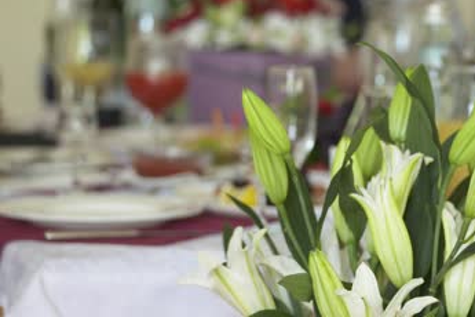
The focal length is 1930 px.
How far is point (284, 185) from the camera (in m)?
1.556
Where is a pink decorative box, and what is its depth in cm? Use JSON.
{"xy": [234, 77], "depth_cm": 326.9}
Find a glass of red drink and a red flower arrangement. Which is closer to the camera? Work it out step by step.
Glass of red drink: pixel (156, 76), depth ≈ 271.9 cm
Red flower arrangement: pixel (251, 2), depth ≈ 325.3 cm
Comparison: 271.9 < 325.3
Closer to the camera: glass of red drink
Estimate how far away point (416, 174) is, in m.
1.538
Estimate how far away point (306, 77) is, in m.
1.998
